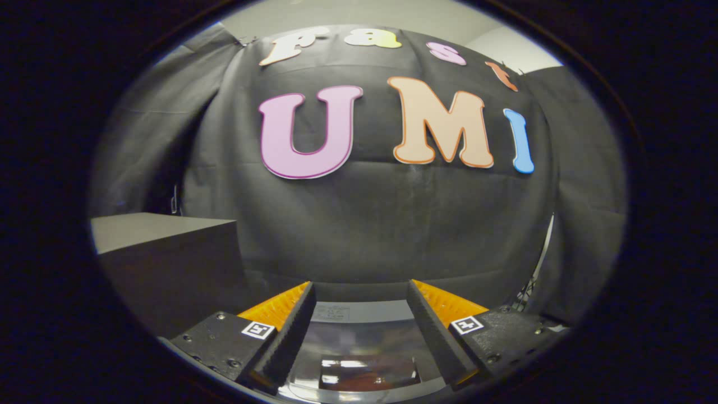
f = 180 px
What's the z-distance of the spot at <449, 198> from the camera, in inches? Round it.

Its depth is about 18 in.

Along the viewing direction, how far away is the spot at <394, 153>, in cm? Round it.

It's 41 cm away.

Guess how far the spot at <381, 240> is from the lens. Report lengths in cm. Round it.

Looks like 46 cm.

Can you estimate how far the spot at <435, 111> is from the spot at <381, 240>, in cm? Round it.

Roughly 42 cm in a straight line.

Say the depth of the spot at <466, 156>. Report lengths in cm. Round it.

Looks like 43 cm.

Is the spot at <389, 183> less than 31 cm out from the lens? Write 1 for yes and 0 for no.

0

